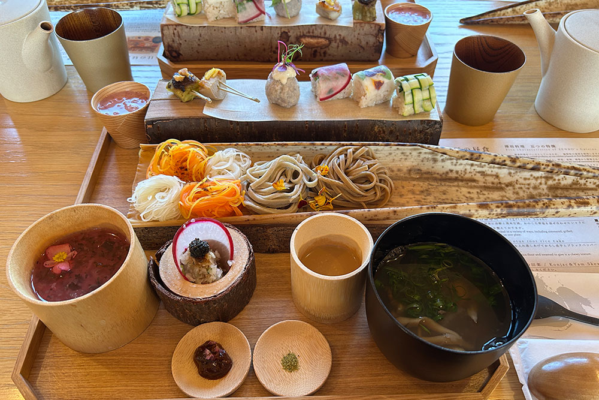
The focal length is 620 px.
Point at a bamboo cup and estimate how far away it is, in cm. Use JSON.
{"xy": [97, 306], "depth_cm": 44.9}
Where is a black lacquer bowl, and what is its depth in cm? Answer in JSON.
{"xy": [470, 243], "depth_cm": 49.3}
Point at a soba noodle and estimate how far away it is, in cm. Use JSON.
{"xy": [354, 177], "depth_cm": 58.4}
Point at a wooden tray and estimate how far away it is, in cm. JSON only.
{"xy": [293, 130], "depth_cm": 63.5}
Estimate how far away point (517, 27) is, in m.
0.85
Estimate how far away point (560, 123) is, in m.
0.70
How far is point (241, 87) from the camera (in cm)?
66.8
